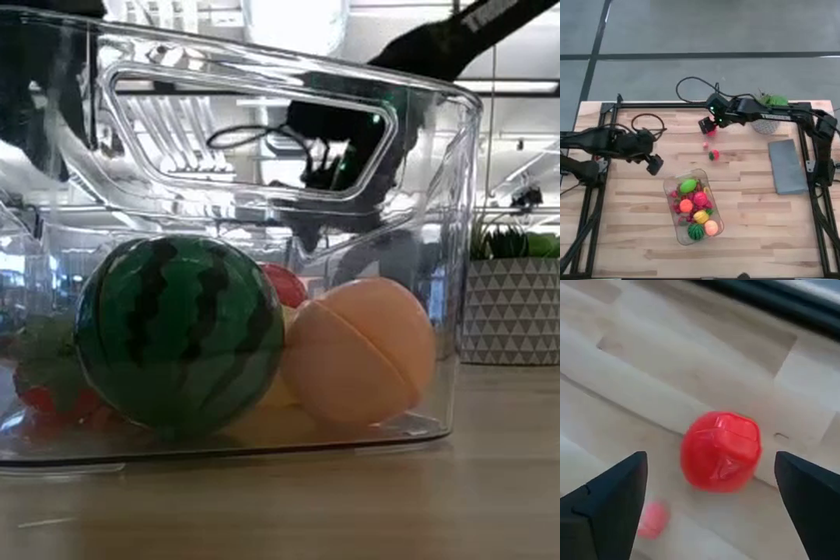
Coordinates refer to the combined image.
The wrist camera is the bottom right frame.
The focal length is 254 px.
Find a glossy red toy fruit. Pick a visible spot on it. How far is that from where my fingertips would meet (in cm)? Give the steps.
Where the fingertips would meet: pixel (718, 461), depth ≈ 10.9 cm
Glossy red toy fruit: pixel (720, 451), depth ≈ 16.0 cm
Ahead = object depth - fingertip depth = 16.0 - 10.9 = 5.1 cm
Right of the fingertips ≈ 0.6 cm
Down from the fingertips ≈ 0.2 cm
Distance = sqrt(ahead^2 + right^2 + down^2) = sqrt(5.1^2 + 0.6^2 + 0.2^2) = 5.1 cm
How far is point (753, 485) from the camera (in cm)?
20.2
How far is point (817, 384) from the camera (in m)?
0.21
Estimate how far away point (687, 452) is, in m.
0.17
